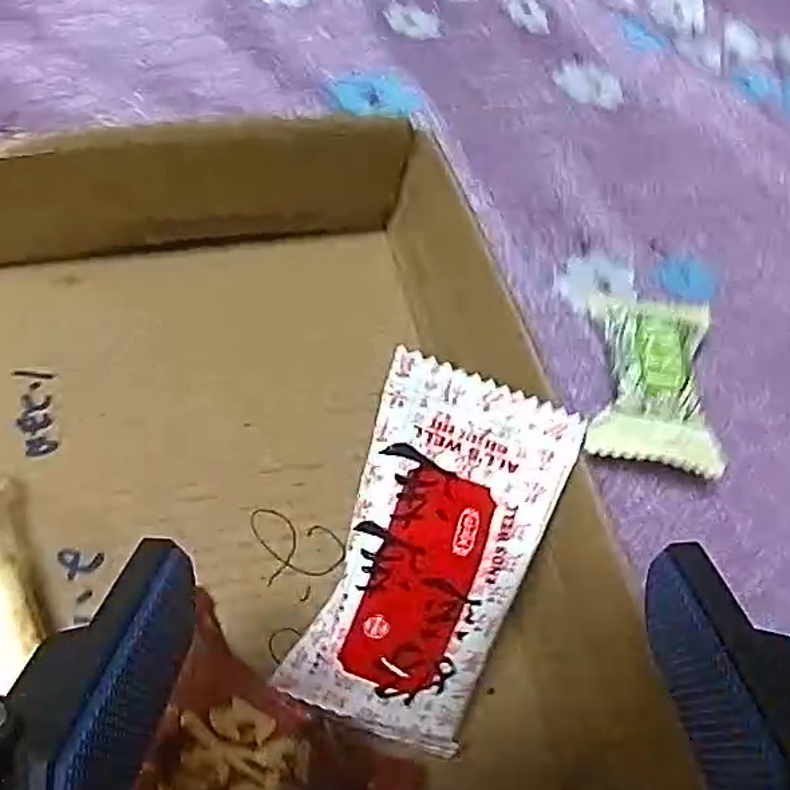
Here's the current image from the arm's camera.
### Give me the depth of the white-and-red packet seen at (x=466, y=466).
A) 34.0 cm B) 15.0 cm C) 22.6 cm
B) 15.0 cm

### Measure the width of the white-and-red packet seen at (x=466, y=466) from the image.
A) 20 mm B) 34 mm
B) 34 mm

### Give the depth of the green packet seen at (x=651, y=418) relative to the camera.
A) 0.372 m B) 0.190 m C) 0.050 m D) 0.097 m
B) 0.190 m

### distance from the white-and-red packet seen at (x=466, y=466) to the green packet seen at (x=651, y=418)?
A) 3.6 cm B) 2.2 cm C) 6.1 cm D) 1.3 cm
C) 6.1 cm

